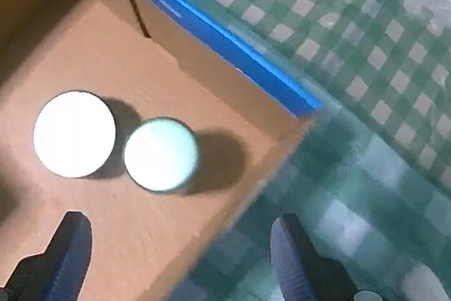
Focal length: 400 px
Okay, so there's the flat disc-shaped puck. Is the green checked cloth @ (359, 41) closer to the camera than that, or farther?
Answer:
farther
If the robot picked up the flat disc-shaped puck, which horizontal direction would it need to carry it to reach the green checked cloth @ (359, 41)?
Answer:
right
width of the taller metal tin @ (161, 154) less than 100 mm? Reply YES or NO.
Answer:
YES
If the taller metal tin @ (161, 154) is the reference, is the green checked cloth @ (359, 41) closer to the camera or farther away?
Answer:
farther
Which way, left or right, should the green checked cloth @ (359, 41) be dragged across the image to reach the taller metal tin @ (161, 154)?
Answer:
left
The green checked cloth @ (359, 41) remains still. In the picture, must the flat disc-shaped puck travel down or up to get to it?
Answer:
up
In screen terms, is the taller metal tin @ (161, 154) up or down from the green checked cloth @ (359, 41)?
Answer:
down
